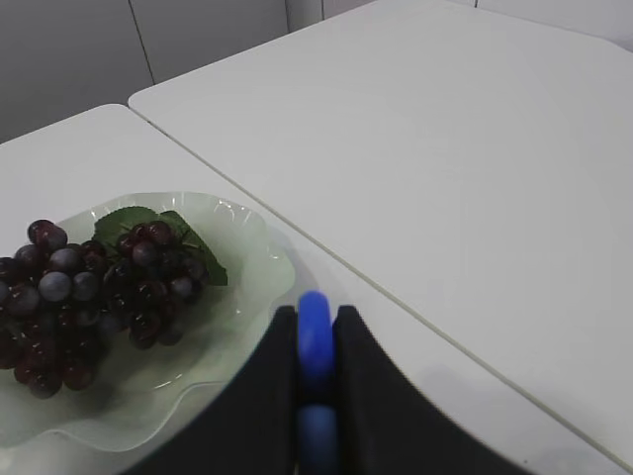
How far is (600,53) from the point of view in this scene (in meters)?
0.68

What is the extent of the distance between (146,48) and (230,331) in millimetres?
850

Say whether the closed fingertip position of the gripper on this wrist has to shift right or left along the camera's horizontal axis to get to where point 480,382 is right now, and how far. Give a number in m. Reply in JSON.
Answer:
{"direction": "right", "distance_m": 0.108}

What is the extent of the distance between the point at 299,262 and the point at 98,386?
0.17 m

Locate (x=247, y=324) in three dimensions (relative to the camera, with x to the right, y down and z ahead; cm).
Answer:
(-5.0, 7.5, 34.7)

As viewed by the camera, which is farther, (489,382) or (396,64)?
(396,64)

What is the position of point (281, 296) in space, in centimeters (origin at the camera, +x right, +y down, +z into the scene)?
(-2.5, 5.2, 32.5)

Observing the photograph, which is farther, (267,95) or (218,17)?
(218,17)

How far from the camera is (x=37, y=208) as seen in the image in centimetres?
50.5

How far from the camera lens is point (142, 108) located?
0.65 m

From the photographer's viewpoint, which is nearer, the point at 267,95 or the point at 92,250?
the point at 92,250

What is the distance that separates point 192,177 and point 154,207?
131 millimetres

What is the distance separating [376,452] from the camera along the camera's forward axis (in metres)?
0.06

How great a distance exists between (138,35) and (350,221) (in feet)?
2.56

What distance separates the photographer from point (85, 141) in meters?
0.60

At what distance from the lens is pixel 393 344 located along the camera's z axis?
1.146 feet

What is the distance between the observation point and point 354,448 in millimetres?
73

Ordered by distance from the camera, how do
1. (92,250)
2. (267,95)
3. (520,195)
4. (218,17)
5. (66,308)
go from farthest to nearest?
(218,17), (267,95), (520,195), (92,250), (66,308)

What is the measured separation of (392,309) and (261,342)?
28.8 cm

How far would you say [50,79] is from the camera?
931 mm

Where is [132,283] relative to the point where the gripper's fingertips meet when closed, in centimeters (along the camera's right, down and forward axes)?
(-12.5, 1.9, 21.1)

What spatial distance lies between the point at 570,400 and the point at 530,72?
0.48 m

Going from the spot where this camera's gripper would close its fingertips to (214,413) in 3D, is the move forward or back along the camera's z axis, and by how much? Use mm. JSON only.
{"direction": "back", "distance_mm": 46}

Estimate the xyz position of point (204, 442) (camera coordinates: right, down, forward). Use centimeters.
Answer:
(-1.6, 3.1, 6.7)

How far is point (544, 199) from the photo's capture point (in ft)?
1.50

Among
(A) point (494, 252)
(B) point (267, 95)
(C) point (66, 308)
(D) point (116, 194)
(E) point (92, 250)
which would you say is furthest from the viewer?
(B) point (267, 95)

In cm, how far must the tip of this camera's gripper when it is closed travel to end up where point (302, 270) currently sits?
29.0
